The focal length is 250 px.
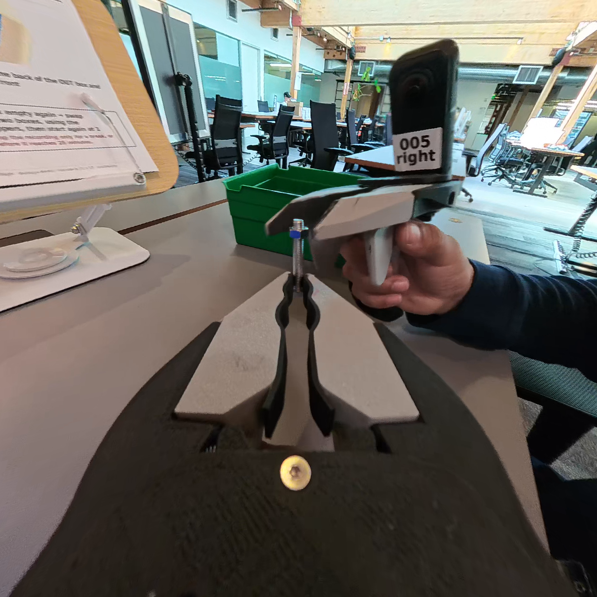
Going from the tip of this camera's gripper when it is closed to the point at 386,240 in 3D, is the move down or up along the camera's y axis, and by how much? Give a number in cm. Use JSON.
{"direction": "up", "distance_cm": 2.1}

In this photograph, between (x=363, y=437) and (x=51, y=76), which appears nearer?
(x=363, y=437)

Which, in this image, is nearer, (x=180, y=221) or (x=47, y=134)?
(x=47, y=134)

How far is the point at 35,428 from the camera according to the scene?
0.178 m

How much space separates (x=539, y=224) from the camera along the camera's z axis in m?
3.278

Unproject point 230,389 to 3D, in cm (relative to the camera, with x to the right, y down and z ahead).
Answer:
(-1.9, 2.6, 7.0)

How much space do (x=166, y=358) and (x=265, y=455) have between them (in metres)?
0.219

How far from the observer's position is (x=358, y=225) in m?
0.123

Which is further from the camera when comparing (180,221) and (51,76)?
(180,221)

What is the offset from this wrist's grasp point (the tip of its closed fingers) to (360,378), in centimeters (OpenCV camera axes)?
(1.9, 3.9, -7.9)

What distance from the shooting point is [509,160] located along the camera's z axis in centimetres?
493.7

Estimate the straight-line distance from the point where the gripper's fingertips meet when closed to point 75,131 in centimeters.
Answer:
30.1

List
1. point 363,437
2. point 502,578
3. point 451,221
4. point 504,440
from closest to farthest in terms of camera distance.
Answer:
1. point 502,578
2. point 363,437
3. point 504,440
4. point 451,221

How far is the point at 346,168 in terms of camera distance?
8.378 ft

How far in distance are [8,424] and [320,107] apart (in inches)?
101.70

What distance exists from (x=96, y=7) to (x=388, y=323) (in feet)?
1.618

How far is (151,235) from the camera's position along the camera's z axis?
17.24 inches

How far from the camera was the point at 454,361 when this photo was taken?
10.36 inches

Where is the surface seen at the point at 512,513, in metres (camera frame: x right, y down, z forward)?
(0.041, 0.041, 0.048)

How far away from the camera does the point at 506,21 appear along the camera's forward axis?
15.058ft

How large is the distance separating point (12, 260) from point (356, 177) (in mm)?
543

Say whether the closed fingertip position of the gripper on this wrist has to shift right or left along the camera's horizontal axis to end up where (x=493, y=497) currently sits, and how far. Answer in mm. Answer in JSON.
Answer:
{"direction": "right", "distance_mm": 39}

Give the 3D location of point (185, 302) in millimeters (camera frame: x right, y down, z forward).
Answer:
(-137, 4, 303)

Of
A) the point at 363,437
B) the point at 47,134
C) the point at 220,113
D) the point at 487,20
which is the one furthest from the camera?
the point at 487,20

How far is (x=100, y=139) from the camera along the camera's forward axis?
10.88 inches

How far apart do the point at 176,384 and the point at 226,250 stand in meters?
0.374

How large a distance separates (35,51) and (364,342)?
407 mm
